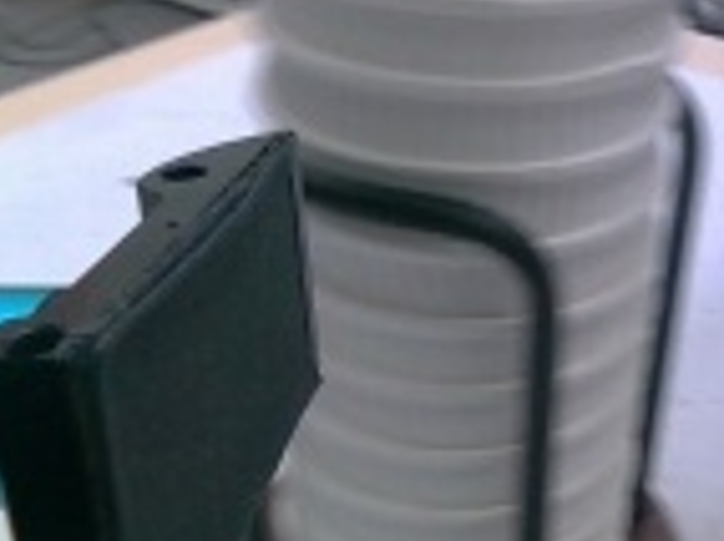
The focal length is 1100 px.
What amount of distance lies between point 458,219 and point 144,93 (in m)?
0.390

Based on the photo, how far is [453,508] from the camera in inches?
8.40

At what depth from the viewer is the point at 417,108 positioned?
17.4 centimetres

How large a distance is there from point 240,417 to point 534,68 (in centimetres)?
9.7

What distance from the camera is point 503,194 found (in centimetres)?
17.8

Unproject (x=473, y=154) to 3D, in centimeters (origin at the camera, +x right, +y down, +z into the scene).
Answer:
(1.8, -1.8, 17.5)

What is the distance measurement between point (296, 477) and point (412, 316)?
58 mm

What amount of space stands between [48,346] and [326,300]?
5.27 inches

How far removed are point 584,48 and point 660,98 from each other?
1.04 inches

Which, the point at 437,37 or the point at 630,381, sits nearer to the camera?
the point at 437,37

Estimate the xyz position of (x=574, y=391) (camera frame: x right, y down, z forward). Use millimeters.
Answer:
(39, 23, 204)

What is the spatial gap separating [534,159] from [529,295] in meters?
0.022

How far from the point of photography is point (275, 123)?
19.5cm

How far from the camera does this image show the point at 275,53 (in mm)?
188

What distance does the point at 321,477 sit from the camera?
0.736ft

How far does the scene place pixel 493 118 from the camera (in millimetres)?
172

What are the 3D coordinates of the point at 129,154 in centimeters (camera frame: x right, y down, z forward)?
(-9.2, -4.9, 48.4)

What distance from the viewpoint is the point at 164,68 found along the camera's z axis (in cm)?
56.4

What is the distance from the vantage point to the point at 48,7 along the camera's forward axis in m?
2.537

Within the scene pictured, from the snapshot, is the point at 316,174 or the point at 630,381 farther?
the point at 630,381
